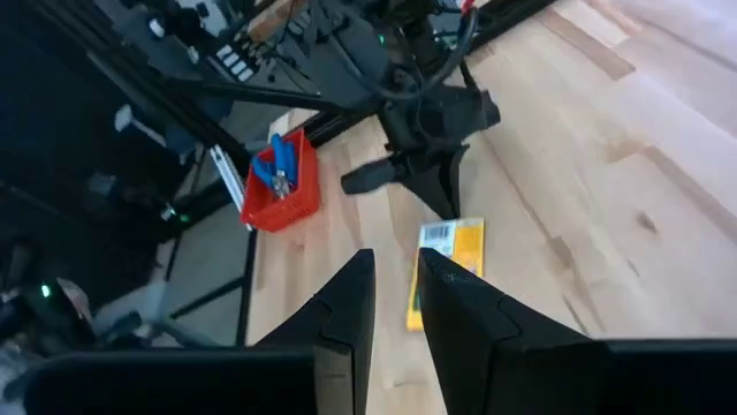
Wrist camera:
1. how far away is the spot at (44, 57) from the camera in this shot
About 6.9 ft.
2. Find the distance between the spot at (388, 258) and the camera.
About 1.4 ft.
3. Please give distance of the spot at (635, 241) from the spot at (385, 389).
My estimate is 0.8 ft.
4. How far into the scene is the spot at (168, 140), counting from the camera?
Looks like 7.7 ft.
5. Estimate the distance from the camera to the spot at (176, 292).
It's roughly 7.2 ft from the lens.
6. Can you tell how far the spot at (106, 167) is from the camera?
Depth: 7.5 ft.
